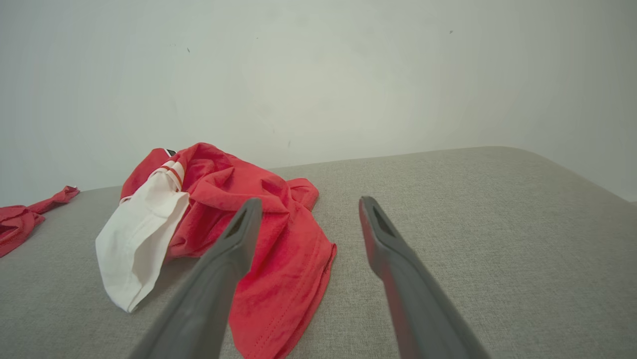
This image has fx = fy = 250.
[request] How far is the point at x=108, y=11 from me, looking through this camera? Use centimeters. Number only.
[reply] 51.2
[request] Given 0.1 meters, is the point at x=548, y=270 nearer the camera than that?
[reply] no
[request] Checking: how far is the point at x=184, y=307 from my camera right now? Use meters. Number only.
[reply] 0.063
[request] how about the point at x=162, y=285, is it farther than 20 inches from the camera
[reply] no
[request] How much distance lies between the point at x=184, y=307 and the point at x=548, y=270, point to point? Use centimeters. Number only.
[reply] 27.1
